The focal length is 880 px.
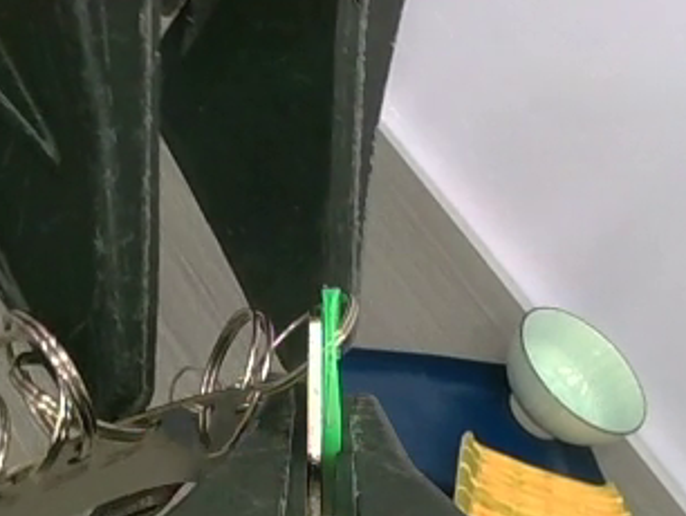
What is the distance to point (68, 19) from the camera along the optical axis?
11.0 centimetres

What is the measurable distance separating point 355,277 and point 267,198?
2.2cm

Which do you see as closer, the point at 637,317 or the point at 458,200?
the point at 637,317

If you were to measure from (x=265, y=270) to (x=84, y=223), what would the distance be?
51 mm

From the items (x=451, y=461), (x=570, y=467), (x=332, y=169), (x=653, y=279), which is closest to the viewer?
(x=332, y=169)

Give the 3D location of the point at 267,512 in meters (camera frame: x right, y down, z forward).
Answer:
(-0.008, 0.026, 0.087)

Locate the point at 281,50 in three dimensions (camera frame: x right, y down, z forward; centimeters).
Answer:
(-1.1, -3.7, 16.0)

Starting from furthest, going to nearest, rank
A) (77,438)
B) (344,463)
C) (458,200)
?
(458,200), (77,438), (344,463)

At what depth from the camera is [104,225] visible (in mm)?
117

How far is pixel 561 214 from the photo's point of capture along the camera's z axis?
0.750 meters

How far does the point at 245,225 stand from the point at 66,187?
5.1 centimetres

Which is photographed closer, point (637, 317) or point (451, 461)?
point (451, 461)

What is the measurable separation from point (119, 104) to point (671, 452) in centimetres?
69.0

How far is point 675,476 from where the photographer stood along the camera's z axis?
0.702m

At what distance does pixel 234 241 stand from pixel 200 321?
409 mm

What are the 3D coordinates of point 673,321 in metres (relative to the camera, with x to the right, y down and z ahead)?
(0.262, 0.051, 0.693)

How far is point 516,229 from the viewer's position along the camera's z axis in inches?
30.83

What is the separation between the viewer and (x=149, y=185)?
4.72 inches

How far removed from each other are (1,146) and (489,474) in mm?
483

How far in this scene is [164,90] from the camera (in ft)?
0.586

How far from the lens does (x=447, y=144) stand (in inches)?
32.39

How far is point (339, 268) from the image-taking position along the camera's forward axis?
157mm

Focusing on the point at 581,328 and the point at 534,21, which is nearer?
the point at 581,328
